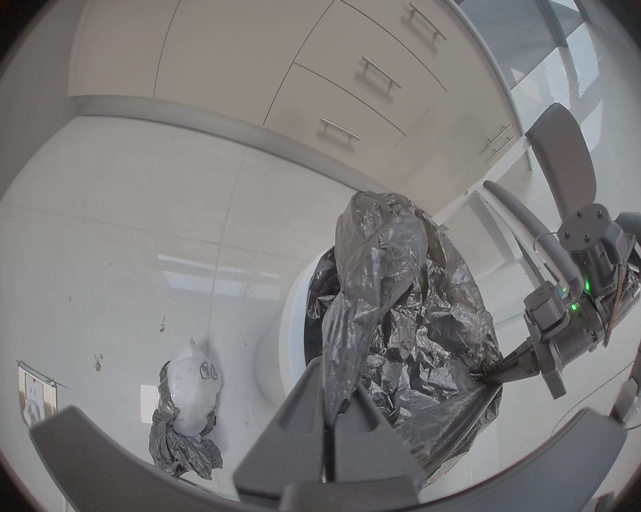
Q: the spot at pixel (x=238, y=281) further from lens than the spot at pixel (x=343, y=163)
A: nope
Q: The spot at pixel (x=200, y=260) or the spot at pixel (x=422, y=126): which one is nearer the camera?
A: the spot at pixel (x=200, y=260)
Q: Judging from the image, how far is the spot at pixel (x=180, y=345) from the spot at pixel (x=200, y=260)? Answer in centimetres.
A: 16.7 cm
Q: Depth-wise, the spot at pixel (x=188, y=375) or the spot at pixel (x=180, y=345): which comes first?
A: the spot at pixel (x=188, y=375)
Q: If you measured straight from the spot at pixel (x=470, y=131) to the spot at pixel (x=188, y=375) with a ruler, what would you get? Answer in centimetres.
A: 108.3 cm
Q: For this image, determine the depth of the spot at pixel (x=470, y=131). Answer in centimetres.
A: 54.5 cm
